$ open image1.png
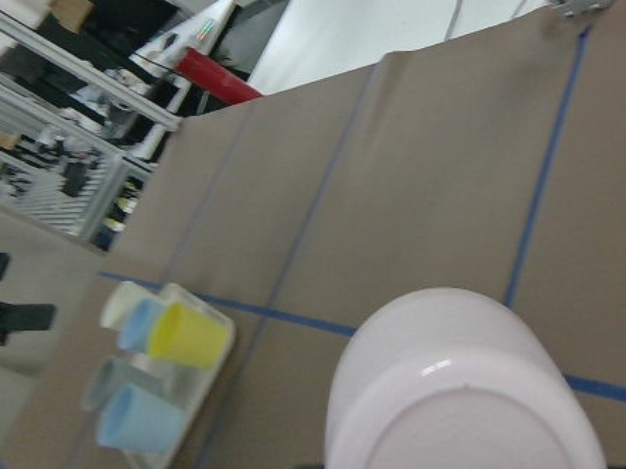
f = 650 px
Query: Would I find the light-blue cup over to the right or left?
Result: left
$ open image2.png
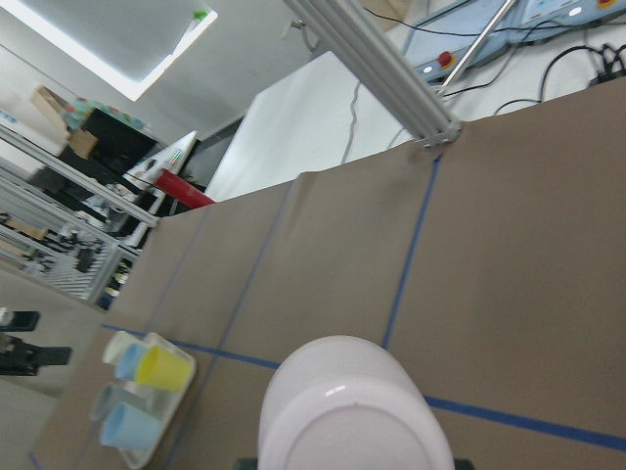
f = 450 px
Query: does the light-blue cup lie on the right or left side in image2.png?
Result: left
